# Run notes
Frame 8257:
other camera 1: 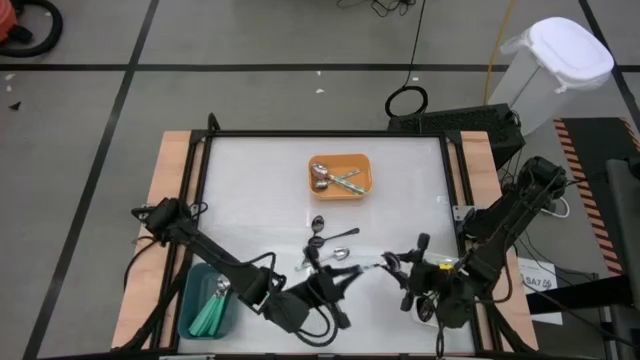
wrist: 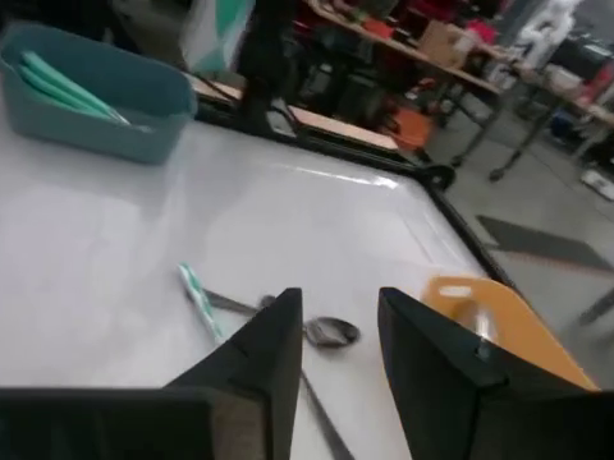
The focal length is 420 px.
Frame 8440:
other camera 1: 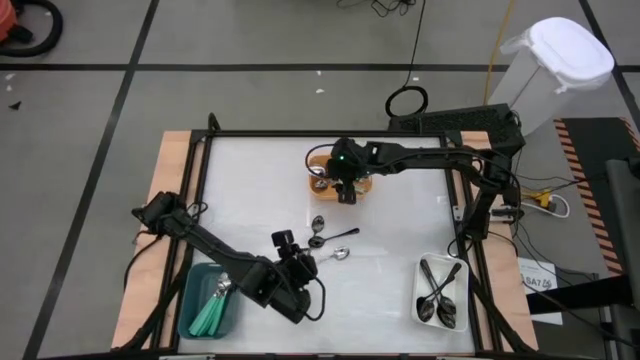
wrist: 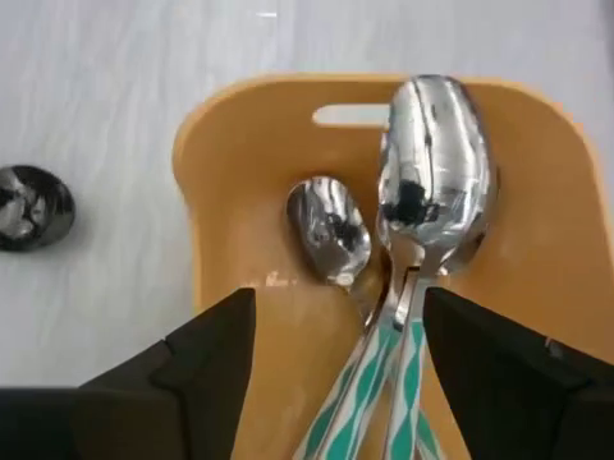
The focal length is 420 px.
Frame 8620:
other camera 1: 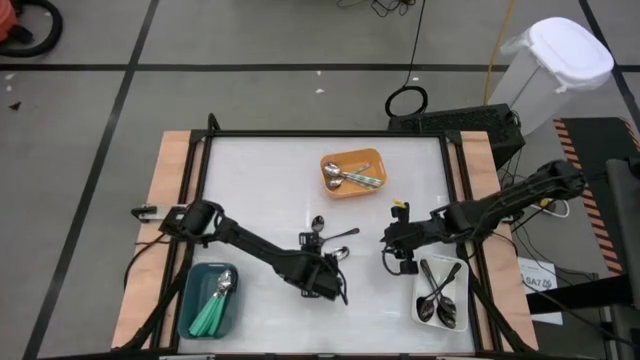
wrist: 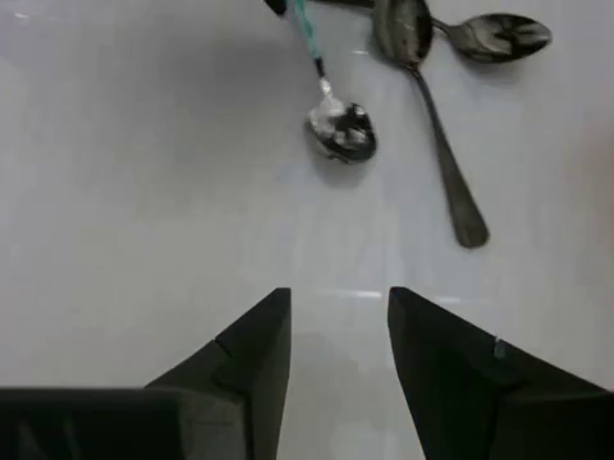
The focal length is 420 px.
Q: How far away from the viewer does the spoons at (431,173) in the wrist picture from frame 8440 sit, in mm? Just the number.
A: 133
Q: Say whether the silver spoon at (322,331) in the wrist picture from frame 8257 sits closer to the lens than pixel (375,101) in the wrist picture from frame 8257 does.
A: Yes.
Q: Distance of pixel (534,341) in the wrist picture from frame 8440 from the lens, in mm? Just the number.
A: 73
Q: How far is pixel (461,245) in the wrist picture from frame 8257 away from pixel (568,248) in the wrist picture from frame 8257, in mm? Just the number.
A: 3400
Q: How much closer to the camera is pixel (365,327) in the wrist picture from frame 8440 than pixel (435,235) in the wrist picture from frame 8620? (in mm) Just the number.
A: 37
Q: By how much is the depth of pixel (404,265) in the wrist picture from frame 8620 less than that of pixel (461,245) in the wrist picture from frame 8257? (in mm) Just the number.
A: 478
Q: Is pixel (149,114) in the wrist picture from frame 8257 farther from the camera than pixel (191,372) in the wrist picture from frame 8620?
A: Yes.
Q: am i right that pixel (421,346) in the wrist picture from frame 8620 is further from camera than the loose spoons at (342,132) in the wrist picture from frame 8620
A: No.
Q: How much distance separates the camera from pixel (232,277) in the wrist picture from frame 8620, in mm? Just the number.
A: 221
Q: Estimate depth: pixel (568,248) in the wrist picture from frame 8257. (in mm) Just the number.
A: 3492
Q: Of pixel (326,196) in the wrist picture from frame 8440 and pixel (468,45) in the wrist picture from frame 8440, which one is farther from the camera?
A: pixel (468,45) in the wrist picture from frame 8440
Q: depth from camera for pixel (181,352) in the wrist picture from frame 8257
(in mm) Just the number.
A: 336
